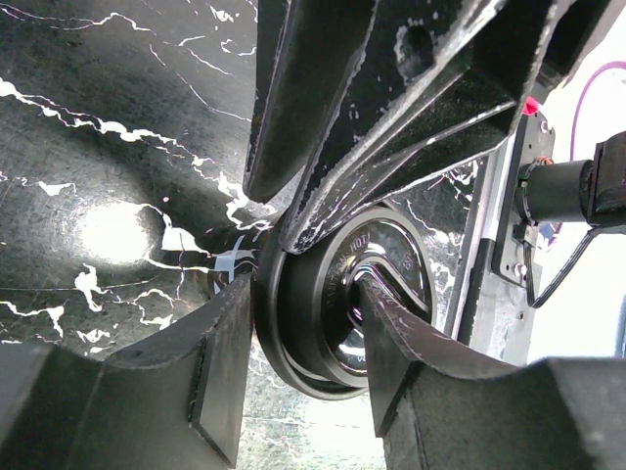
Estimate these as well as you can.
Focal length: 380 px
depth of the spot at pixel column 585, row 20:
8.8 cm.
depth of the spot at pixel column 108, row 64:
18.9 cm.
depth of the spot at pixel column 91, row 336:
18.6 cm.
